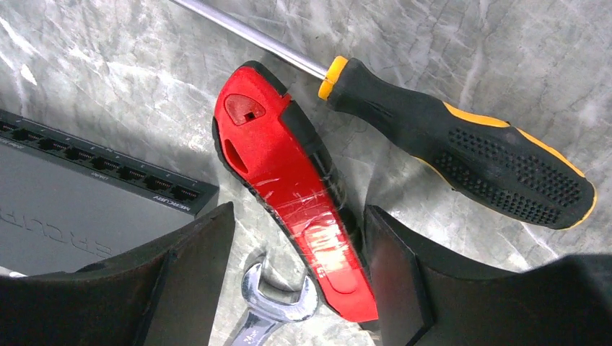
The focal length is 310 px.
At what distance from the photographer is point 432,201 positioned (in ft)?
0.468

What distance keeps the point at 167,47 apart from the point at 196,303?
0.346 feet

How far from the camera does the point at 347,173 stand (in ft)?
0.475

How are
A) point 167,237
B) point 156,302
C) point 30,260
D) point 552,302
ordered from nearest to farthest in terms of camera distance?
point 552,302, point 156,302, point 167,237, point 30,260

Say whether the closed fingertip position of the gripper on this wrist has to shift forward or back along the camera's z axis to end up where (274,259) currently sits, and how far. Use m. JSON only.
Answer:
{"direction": "forward", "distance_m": 0.030}

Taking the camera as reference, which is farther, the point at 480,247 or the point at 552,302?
the point at 480,247

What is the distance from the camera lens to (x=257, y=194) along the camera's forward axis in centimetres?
12.9

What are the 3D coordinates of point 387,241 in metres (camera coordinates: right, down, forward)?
(0.025, 0.023, 0.104)

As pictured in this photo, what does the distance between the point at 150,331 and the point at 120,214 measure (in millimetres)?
100

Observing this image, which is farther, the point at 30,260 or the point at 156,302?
the point at 30,260

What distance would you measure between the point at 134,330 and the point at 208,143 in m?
0.100

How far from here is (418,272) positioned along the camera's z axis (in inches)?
2.98

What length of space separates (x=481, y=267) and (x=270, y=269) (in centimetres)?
13.2

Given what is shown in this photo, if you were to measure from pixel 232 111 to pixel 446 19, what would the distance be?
0.083m

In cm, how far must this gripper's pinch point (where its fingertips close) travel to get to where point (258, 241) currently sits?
4.2

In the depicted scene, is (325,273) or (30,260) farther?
(30,260)

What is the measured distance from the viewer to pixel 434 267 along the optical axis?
0.073 metres

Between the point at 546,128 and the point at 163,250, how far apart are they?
0.141 meters

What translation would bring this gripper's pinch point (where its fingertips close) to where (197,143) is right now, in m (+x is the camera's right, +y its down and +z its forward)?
(-0.051, -0.033, 0.005)

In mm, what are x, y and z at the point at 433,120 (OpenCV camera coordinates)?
(41, -17, 106)

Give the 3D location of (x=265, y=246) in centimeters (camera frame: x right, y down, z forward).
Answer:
(-2.6, 4.2, 17.6)

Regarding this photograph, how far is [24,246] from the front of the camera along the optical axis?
18.2 centimetres

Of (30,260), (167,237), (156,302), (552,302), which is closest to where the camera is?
(552,302)

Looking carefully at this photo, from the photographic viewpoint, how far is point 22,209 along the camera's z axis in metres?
0.166

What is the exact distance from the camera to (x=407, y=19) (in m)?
0.111

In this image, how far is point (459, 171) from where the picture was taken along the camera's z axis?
106mm

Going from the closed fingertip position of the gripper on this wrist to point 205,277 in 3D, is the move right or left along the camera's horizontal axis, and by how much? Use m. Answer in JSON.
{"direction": "left", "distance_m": 0.031}
